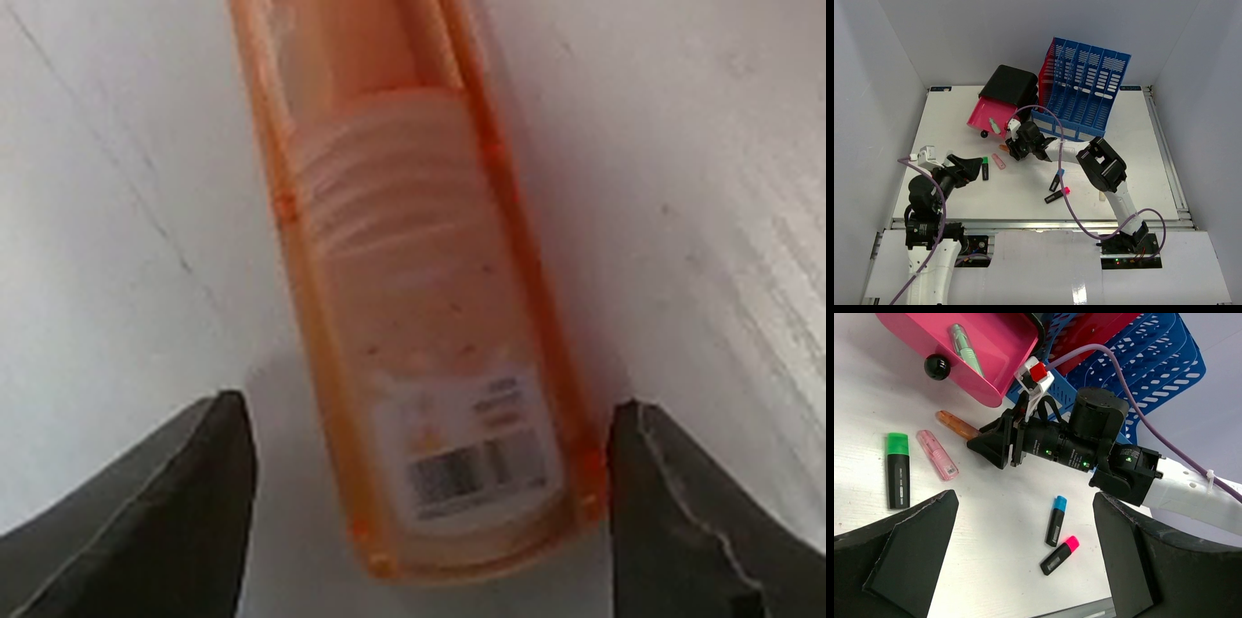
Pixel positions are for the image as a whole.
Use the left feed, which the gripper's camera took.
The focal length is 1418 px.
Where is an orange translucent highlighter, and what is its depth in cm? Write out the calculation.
Pixel: (369, 117)
Edge pixels: (271, 208), (504, 141)
Span in the image = sqrt((504 - 271)**2 + (208 - 141)**2) = 242 px
Physical span ~ 2.5 cm
Distance from the camera = focal length * physical span / span in the image = 1418 * 2.5 / 242 = 14.6 cm
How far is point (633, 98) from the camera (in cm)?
14.8
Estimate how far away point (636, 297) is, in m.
0.148
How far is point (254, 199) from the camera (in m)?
0.151
